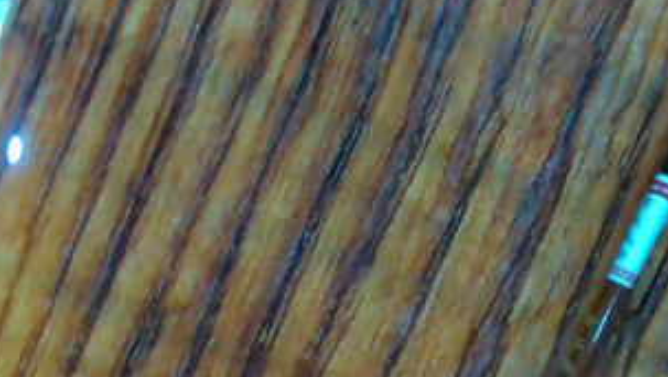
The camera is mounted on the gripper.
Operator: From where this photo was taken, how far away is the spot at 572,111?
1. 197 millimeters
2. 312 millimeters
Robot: 2
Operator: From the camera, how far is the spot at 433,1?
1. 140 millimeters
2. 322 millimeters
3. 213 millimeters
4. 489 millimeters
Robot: 2
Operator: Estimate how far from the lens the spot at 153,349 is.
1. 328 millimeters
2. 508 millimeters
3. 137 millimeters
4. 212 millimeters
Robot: 1
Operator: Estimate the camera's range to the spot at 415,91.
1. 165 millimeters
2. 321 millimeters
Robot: 2
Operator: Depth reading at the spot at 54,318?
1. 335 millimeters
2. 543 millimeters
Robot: 1
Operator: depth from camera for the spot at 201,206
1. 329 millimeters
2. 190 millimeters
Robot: 1
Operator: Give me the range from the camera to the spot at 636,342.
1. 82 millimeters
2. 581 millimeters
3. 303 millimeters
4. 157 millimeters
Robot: 3
